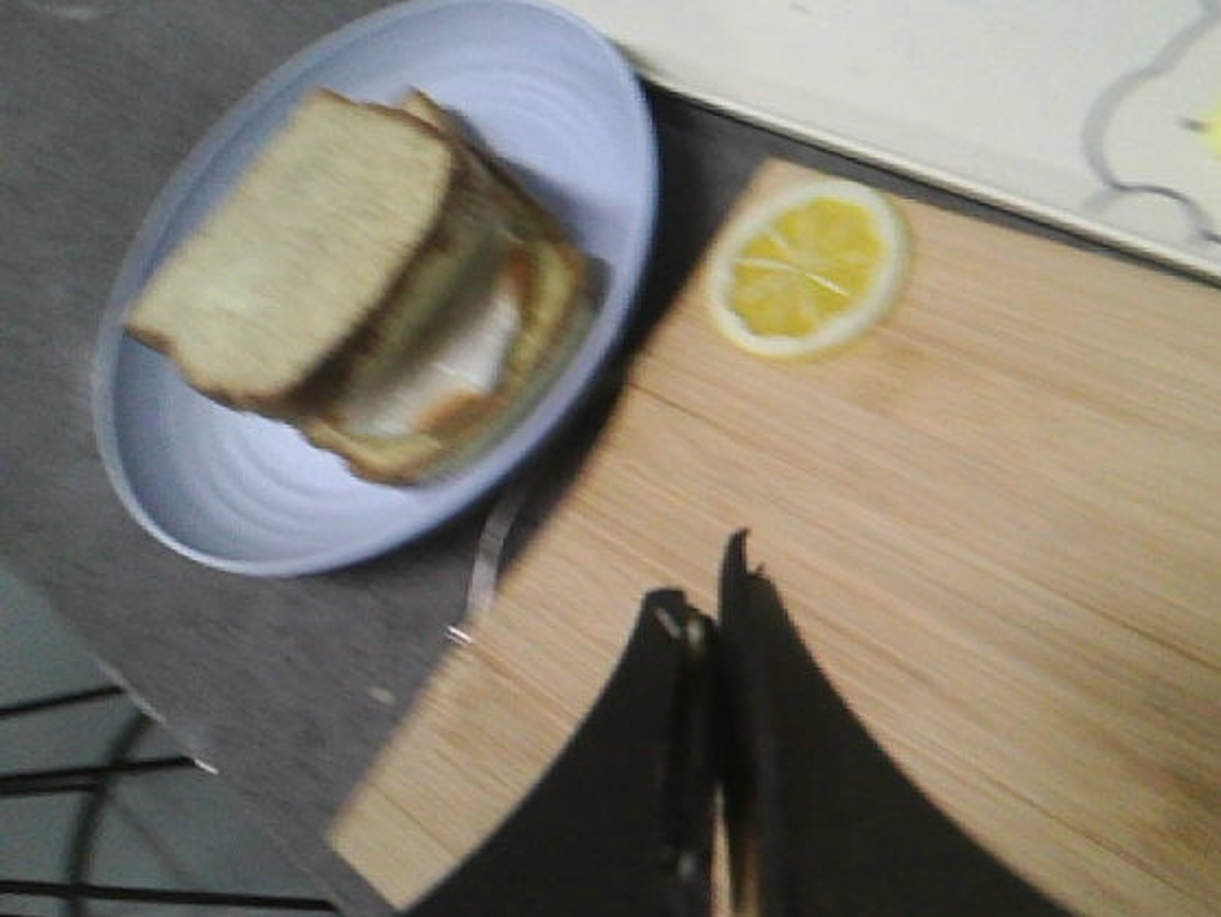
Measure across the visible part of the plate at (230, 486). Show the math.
Physical size ~ 22.4 cm
Edge pixels: (140, 523), (614, 50)
Size in pixels = sqrt((614 - 140)**2 + (523 - 50)**2) = 670 px
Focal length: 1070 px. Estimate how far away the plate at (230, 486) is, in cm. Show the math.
Depth = focal length * physical size / size in pixels = 1070 * 22.4 / 670 = 35.8 cm
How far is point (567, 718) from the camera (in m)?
0.29
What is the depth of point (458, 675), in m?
0.31
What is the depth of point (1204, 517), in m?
0.25
